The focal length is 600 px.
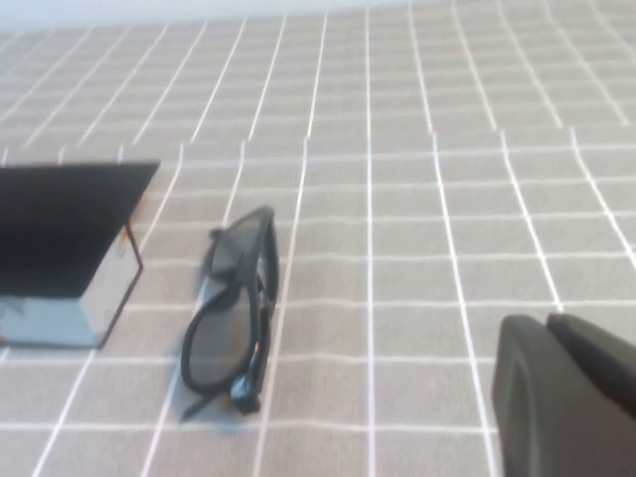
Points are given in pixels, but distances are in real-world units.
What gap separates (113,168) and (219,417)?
7.36 inches

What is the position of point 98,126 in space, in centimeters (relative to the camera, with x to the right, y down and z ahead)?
(-18.2, -10.2, 52.0)

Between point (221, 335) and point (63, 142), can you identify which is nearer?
point (221, 335)

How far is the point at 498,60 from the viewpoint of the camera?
57.3 cm

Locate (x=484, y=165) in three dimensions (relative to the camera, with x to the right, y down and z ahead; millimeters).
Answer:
(124, -57, 427)

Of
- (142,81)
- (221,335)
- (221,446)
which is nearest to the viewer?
(221,446)

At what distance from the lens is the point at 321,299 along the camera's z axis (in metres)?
0.330

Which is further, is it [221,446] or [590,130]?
[590,130]

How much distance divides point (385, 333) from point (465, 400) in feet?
0.176

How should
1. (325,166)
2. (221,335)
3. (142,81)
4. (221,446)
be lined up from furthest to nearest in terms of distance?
(142,81) > (325,166) > (221,335) > (221,446)

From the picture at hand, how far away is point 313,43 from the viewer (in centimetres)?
64.1

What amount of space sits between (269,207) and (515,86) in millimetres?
265

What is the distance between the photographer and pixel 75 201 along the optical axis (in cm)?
35.7

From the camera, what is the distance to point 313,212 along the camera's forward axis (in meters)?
0.396

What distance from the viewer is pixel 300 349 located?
0.303m

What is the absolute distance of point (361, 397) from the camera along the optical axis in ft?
0.913

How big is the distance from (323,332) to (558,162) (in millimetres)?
229

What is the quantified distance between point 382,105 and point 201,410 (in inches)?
12.87

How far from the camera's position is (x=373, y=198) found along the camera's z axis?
0.404 meters

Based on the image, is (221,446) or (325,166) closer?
(221,446)

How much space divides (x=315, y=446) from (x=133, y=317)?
131mm

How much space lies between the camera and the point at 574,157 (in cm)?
42.9

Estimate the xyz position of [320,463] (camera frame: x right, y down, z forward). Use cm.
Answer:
(0.5, 9.2, 25.3)
